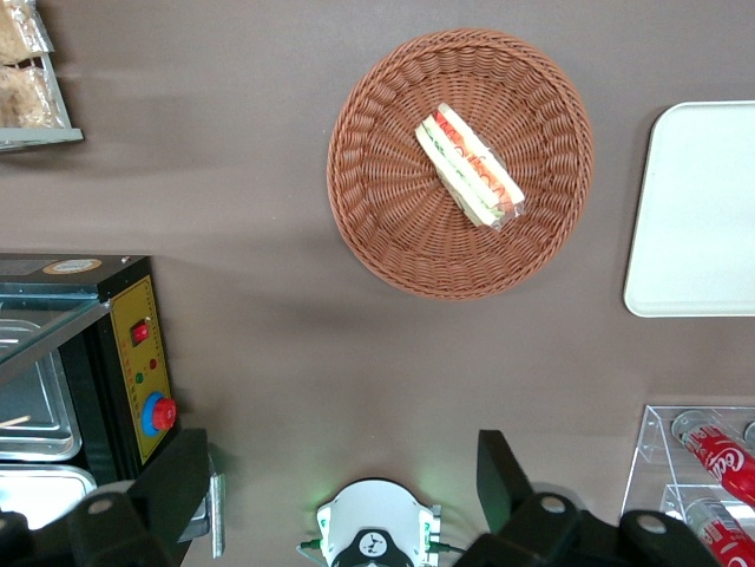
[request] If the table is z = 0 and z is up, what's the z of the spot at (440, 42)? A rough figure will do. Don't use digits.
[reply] Two inches
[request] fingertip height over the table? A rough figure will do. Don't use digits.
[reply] Seventeen inches
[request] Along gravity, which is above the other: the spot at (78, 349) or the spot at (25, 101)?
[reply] The spot at (78, 349)
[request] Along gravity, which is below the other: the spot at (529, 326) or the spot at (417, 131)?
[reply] The spot at (529, 326)
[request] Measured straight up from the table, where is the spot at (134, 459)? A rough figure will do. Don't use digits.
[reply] Five inches
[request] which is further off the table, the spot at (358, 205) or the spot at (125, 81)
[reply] The spot at (358, 205)
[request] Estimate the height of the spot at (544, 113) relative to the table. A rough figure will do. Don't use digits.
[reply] One inch
